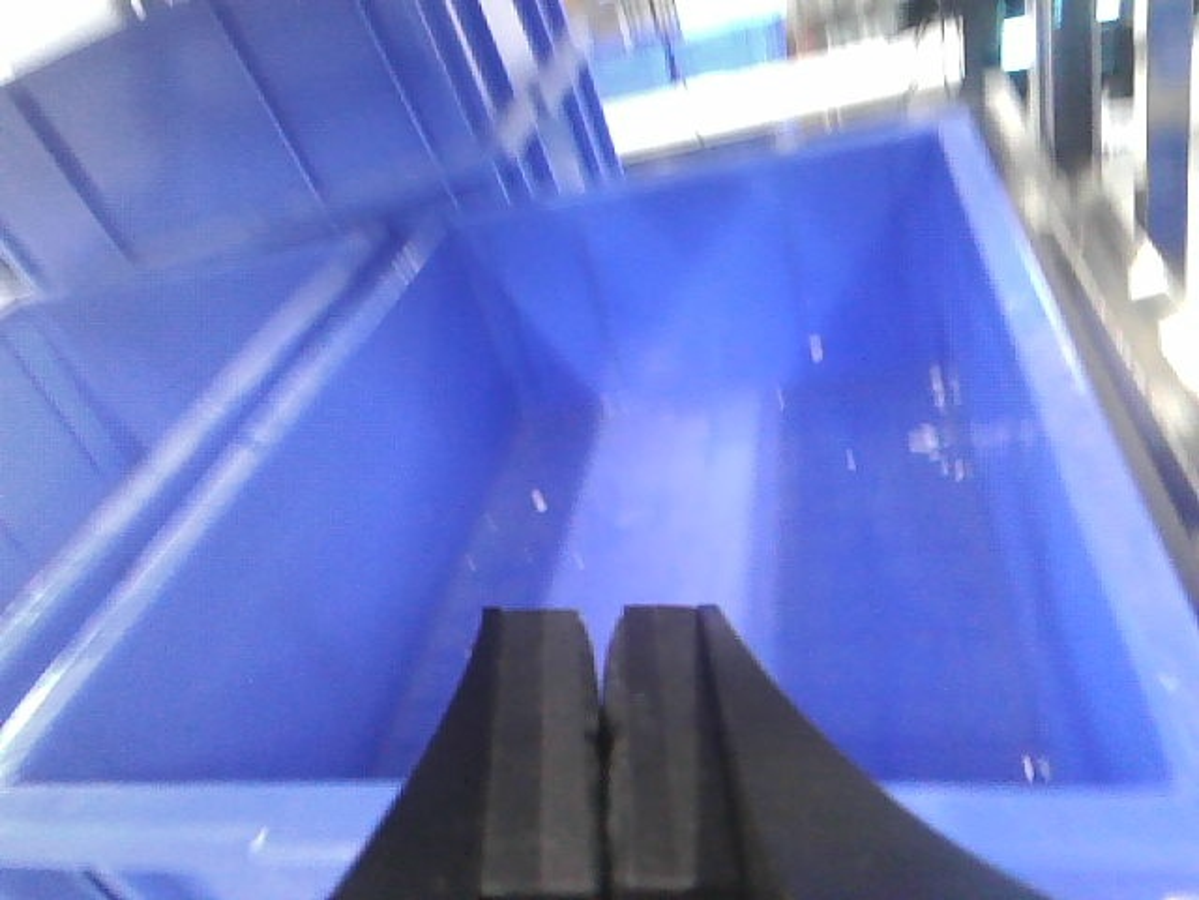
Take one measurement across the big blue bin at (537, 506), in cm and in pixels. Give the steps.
Actual span ≈ 36.7 cm
Opposite edges: (179, 506), (1146, 508)
Apparent span = √((1146 - 179)² + (508 - 506)²) = 967 px
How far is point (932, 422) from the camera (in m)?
0.59
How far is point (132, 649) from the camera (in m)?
0.35
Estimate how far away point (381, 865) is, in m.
0.07
